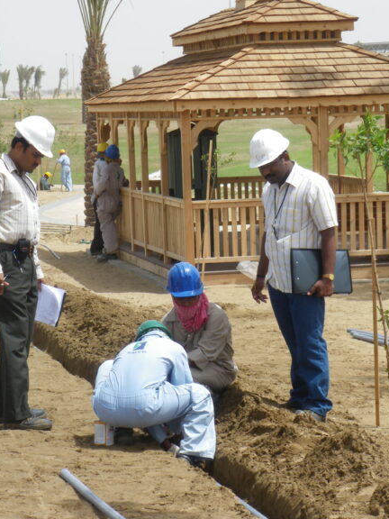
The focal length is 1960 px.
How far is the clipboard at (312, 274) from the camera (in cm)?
1115.0
